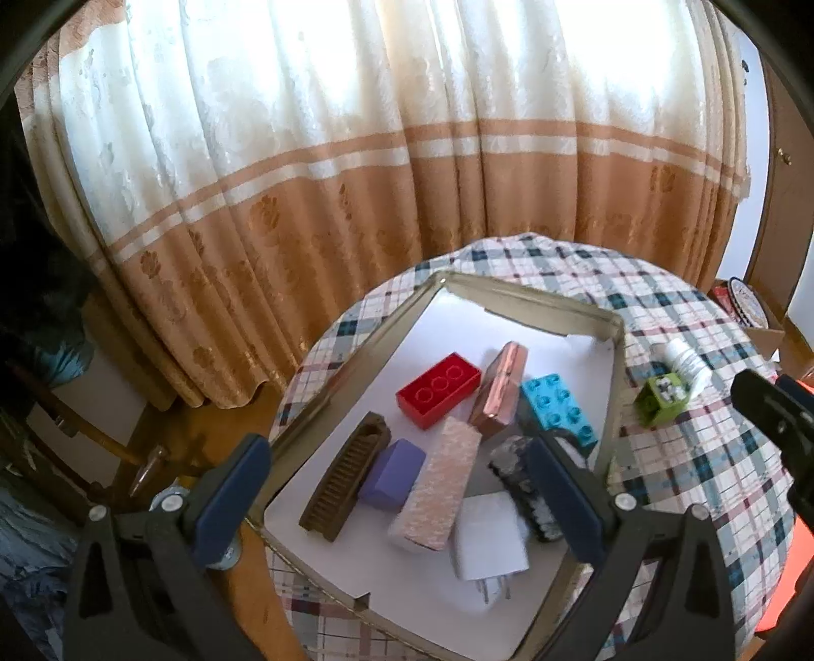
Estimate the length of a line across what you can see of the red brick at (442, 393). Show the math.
Actual span: about 3.7 cm
Opposite edges: (426, 370), (453, 408)
Span in pixels = sqrt((453 - 426)^2 + (408 - 370)^2) = 47 px
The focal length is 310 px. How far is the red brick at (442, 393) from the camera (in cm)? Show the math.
Distance from the camera = focal length * actual span / span in pixels = 310 * 3.7 / 47 = 24.4 cm
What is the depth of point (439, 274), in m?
0.311
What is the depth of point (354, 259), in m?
0.614
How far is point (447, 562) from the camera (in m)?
0.155
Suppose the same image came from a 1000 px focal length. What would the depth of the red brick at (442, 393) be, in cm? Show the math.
Distance from the camera = focal length * actual span / span in pixels = 1000 * 3.7 / 47 = 78.7 cm
